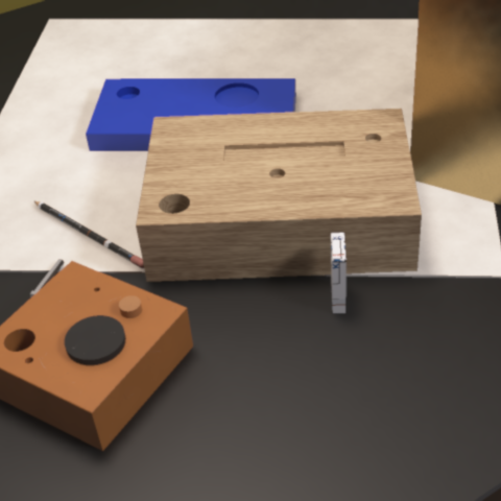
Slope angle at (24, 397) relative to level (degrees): 90
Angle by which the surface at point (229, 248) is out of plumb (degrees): 0
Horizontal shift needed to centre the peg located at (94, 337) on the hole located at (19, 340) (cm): 5.4
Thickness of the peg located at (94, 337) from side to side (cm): 4.1
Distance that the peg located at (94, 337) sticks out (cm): 0.6
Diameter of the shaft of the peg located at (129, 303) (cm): 1.5
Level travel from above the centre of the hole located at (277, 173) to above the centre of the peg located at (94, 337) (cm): 20.2
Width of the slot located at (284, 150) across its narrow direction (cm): 2.1
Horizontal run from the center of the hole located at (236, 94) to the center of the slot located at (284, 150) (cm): 15.6
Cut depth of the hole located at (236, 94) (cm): 0.5
